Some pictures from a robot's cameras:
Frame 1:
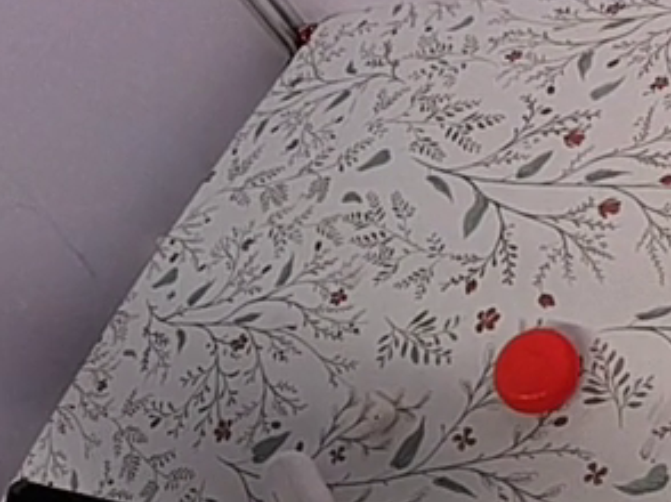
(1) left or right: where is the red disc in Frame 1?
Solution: right
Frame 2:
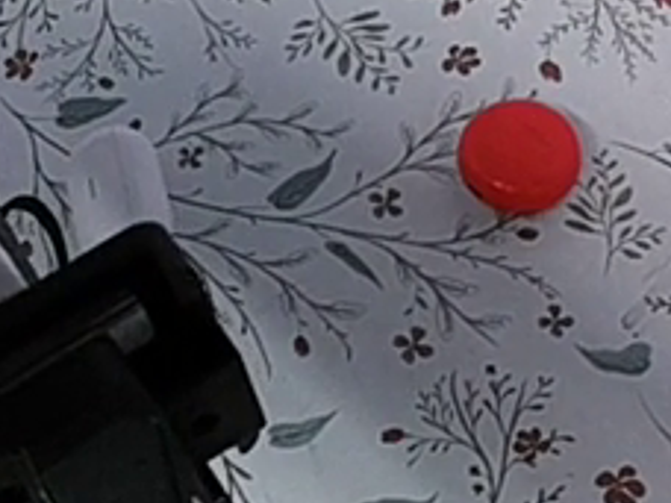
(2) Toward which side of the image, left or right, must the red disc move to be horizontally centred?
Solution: left
